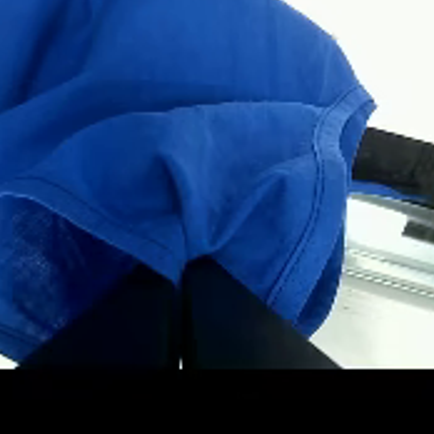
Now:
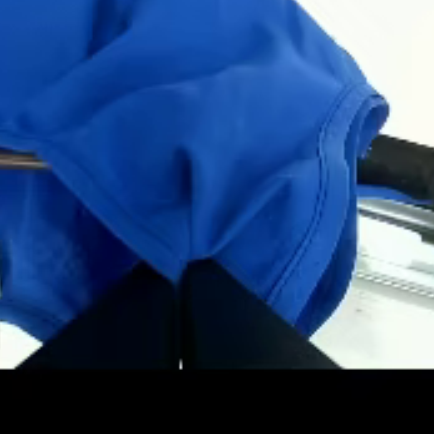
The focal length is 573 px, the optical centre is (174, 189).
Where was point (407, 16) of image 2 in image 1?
[398, 2]
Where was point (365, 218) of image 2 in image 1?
[353, 213]
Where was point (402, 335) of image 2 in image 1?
[392, 333]
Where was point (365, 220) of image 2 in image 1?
[353, 216]
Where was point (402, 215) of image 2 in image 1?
[392, 211]
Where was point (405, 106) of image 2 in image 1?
[396, 98]
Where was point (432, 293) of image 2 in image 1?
[424, 290]
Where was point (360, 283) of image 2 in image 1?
[349, 280]
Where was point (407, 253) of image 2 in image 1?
[398, 250]
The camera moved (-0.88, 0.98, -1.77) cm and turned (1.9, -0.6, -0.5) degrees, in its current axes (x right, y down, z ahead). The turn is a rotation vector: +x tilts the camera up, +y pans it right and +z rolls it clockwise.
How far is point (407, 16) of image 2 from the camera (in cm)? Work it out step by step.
Same point in image 1: (398, 2)
Lens distortion: small
Corrected for the turn = (398, 2) rotated by (-1.9, 0.6, 0.5) degrees = (404, 24)
Parallax in y = 24 − 16 = 8 px, too small to triangulate
Estimated depth ≈ 30.8 cm
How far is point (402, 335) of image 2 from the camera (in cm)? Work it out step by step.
Same point in image 1: (392, 333)
Lens distortion: small
Corrected for the turn = (392, 333) rotated by (-1.9, 0.6, 0.5) degrees = (400, 356)
Parallax in y = 356 − 335 = 21 px
Pixels from centre = 356 − 189 = 167 px
Depth = (focal length × move down − pixels from centre × move ahead) ÷ parallax = (573 × 0.98 − 167 × (-1.77)) ÷ 21 = (561.54 − (-295.59)) ÷ 21 = 857.13 ÷ 21 = 40.8 cm
